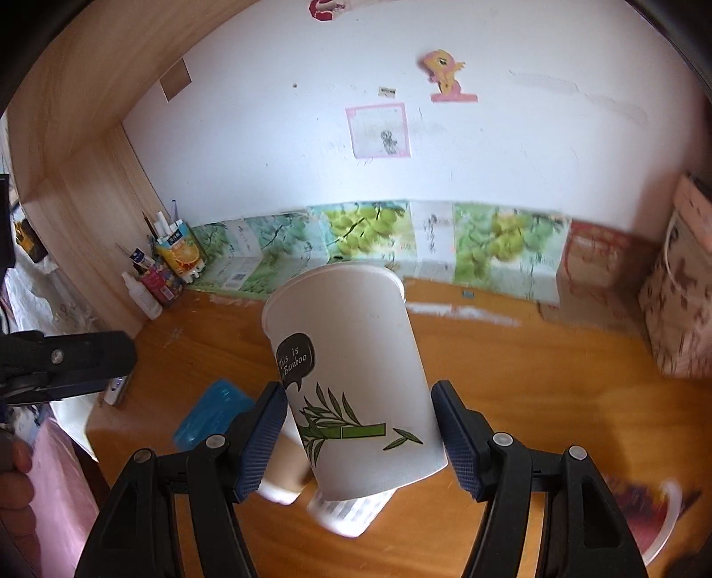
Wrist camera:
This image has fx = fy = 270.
What depth does the camera see the spot at pixel [478, 508] at? Use cm. No need to be exact. 18
How far away from the viewer does the spot at pixel [365, 247] sit? Use cm. No need to be exact. 42
is the spot at pixel [571, 400] closer than 50 cm to the camera Yes
Tell which is farther away: the spot at pixel [156, 332] or the spot at pixel [451, 296]. spot at pixel [156, 332]
Guess how far the spot at pixel [315, 238] is from the lens. Use cm. No need to be exact. 44
What distance separates the spot at pixel [290, 276] from the camera? Use cm. No need to be exact. 46
